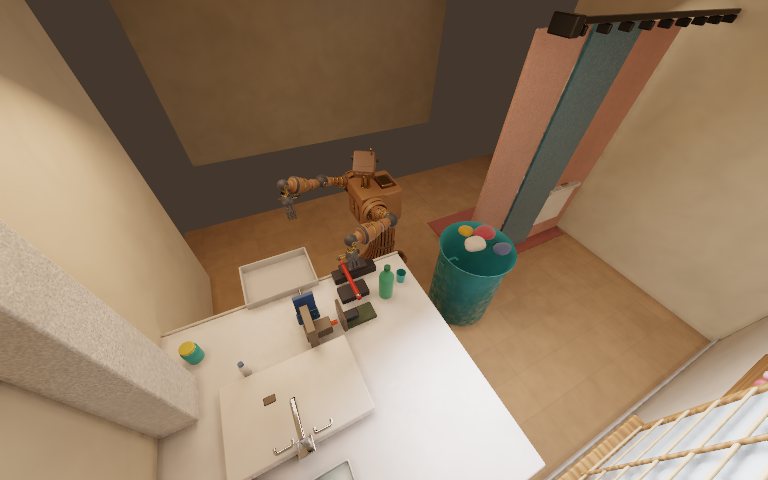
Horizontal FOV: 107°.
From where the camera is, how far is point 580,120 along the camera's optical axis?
2.514 meters

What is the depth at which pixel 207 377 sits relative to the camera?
1563 millimetres

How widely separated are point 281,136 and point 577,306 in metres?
5.056

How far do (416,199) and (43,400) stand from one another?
12.844 ft

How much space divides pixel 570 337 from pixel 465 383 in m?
1.870

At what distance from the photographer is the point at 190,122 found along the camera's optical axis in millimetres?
4285

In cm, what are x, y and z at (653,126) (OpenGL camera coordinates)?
(259.5, 109.3, -273.7)

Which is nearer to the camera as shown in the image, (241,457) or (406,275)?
(241,457)

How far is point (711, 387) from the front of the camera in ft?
5.522

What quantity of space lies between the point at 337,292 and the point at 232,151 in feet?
13.419

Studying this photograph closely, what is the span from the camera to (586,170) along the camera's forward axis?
3.265m

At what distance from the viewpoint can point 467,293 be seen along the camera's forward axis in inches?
95.52

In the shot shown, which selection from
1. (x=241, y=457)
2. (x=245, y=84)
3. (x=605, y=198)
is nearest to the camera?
(x=241, y=457)

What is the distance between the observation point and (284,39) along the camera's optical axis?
13.581ft

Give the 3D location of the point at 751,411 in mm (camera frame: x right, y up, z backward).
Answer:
(1166, -544, -902)

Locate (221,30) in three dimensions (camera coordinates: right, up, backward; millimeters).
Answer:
(-2156, 2780, -3772)

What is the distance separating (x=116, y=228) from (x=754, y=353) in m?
3.890

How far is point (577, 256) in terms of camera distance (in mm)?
3591

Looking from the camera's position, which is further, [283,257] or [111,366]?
[283,257]

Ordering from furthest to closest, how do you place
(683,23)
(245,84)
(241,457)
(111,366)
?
1. (245,84)
2. (683,23)
3. (241,457)
4. (111,366)

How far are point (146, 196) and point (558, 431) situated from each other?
3.706m

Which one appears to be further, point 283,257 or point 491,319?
point 491,319

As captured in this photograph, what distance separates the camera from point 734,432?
851 mm
